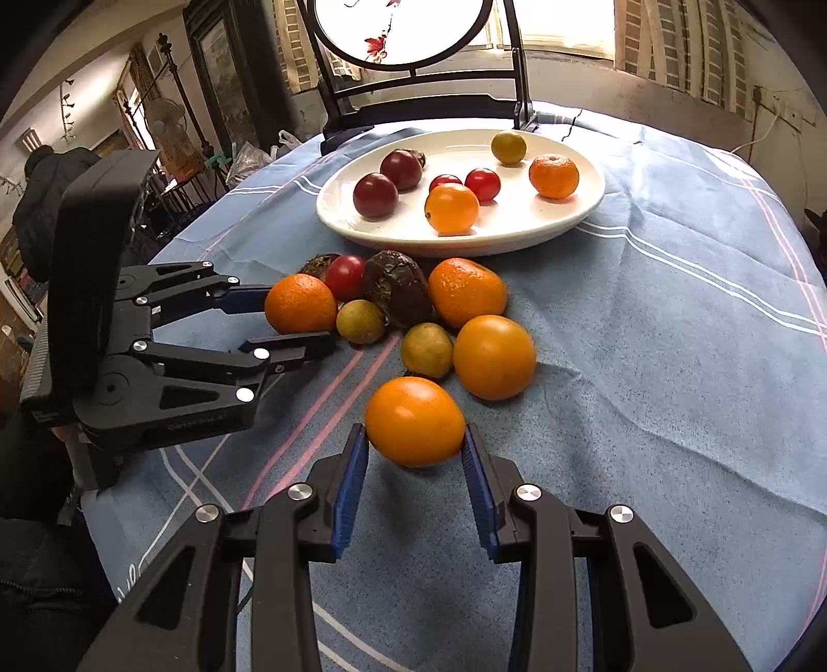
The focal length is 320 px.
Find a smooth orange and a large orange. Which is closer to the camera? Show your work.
Smooth orange: at (495, 355), depth: about 13.0 cm
Large orange: at (414, 423), depth: about 10.9 cm
Depths: 10.9 < 13.0
Answer: large orange
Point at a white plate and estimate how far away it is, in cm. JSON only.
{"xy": [521, 218], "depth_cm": 22.3}
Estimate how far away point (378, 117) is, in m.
0.448
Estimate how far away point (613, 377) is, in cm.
14.0
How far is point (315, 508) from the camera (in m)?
0.075
